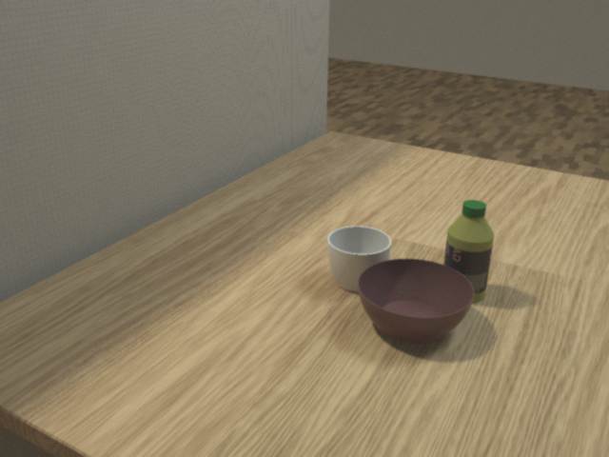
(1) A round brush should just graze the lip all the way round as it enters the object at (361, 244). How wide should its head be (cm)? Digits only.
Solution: 8
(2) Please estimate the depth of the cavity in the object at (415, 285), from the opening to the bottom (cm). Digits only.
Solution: 5
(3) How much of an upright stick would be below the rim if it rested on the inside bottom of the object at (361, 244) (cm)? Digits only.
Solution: 6
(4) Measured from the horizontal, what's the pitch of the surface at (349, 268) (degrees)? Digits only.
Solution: 83
